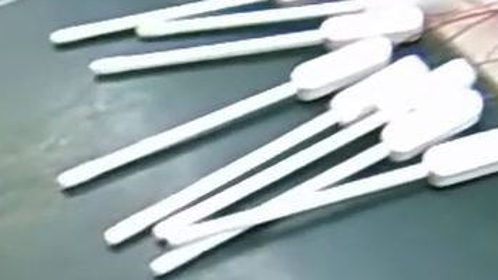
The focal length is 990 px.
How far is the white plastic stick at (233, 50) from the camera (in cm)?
43.4
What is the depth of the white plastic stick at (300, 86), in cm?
40.5
